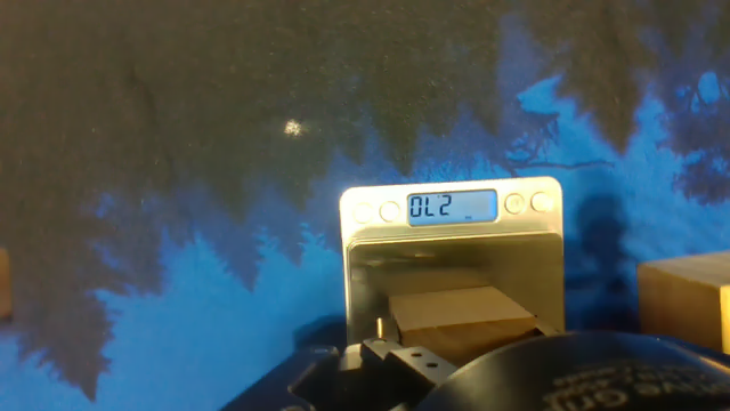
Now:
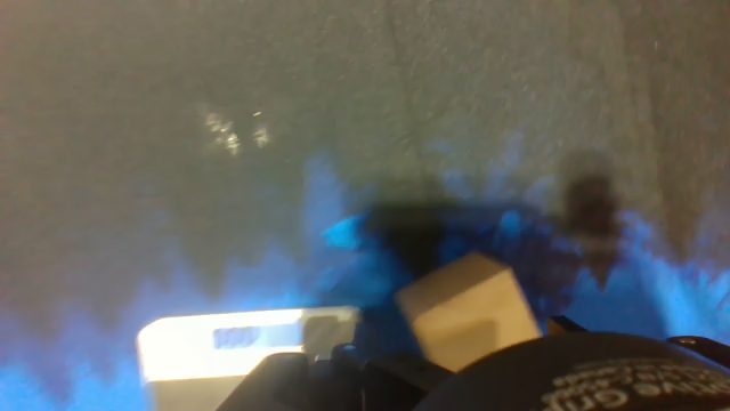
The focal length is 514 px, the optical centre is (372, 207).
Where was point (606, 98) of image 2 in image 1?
out of view
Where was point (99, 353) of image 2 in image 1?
[293, 226]
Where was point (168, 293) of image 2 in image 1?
[361, 163]
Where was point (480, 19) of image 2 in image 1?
out of view
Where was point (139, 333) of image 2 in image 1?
[333, 205]
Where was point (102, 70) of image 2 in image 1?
out of view
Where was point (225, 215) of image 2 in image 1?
[418, 79]
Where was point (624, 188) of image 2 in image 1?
out of view
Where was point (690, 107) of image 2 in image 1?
out of view
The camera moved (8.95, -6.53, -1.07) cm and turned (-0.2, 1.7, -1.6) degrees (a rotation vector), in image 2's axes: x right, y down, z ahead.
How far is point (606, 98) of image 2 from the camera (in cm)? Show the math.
In image 1: out of view, so can't triangulate
Depth ≈ 27.6 cm
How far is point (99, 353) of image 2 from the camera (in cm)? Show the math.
In image 1: (293, 226)
Lens distortion: small
Corrected for the turn = (293, 226) rotated by (0.2, -1.7, 1.6) degrees = (277, 222)
Parallax in x = 277 − 99 = 178 px
Pixels from centre = 277 − 372 = -95 px
Depth = (focal length × move right − pixels from centre × move ahead) ÷ parallax = (514 × 8.95 − (-95) × (-1.07)) ÷ 178 = (4600.3 − 101.65) ÷ 178 = 4498.65 ÷ 178 = 25.3 cm
